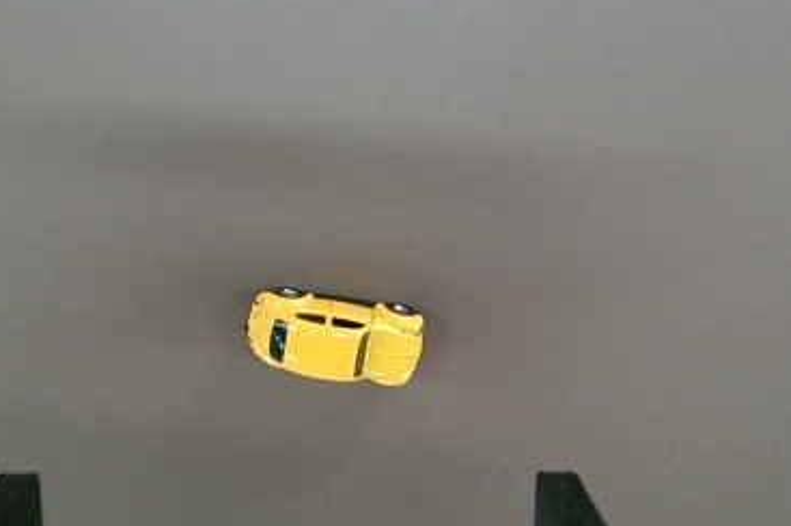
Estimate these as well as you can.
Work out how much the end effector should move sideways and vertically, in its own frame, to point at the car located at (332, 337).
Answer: 0.2 inches to the right and 2.4 inches down
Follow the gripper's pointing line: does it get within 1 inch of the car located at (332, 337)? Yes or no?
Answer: No
